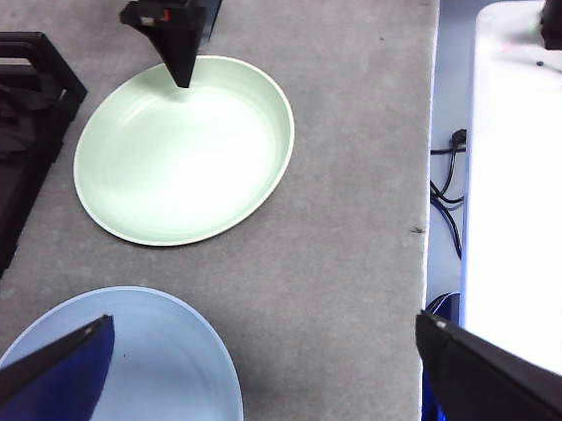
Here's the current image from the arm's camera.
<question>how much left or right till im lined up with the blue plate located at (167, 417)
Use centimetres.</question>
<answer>7.1 left</answer>
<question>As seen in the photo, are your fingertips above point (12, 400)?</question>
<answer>yes</answer>
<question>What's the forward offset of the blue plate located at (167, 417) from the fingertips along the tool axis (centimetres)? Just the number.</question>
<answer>14.5</answer>
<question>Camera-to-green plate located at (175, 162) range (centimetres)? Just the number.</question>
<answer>41.9</answer>
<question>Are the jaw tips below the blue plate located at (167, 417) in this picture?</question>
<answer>no</answer>
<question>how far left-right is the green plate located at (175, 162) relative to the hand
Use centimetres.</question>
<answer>8.4 left</answer>
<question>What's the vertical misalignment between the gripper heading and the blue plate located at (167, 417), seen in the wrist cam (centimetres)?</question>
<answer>16.4 down</answer>
